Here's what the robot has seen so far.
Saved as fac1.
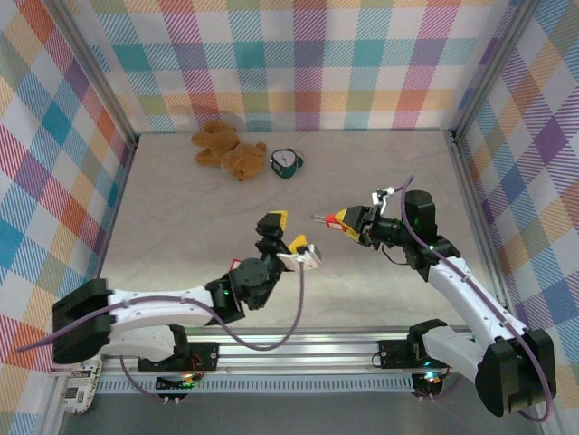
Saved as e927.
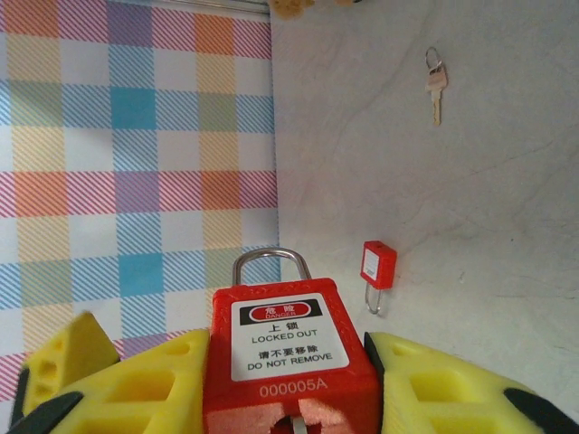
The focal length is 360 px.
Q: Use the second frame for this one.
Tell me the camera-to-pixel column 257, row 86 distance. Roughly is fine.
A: About 0.82 metres
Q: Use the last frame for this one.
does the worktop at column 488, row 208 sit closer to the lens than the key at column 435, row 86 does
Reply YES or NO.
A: YES
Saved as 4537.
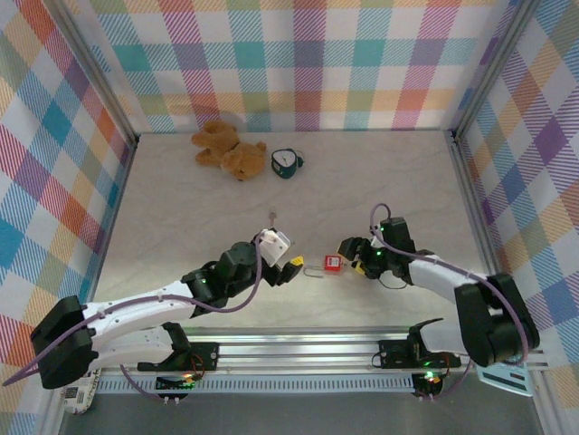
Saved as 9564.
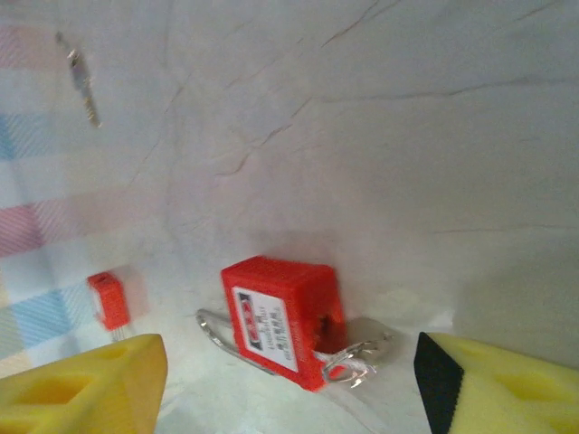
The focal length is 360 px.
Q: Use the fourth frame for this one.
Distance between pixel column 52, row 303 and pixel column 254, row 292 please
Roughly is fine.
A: About 0.72 metres
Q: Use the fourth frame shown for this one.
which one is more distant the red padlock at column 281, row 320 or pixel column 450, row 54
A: The red padlock at column 281, row 320
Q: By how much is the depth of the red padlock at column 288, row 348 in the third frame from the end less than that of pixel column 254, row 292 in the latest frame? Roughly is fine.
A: 0.04 metres
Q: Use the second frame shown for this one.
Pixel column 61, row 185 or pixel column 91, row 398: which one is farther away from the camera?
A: Pixel column 61, row 185
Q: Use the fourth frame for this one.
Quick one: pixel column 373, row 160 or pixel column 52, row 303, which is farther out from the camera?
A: Pixel column 52, row 303
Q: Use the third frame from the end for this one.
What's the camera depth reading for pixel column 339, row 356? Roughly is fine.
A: About 0.08 metres
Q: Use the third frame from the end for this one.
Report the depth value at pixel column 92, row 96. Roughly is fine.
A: About 0.71 metres
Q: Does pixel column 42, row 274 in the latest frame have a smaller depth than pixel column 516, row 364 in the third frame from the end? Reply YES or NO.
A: NO
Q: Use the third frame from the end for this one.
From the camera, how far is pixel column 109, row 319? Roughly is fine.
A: About 0.73 metres
